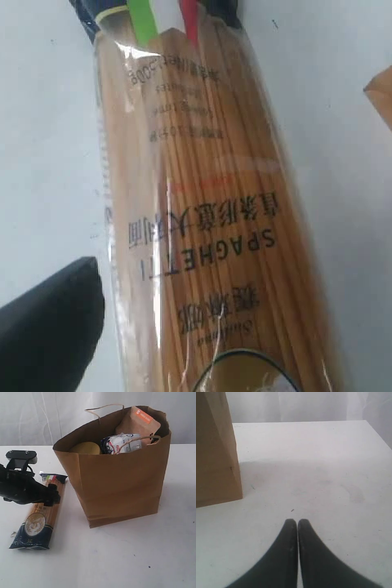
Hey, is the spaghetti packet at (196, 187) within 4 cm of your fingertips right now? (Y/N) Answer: N
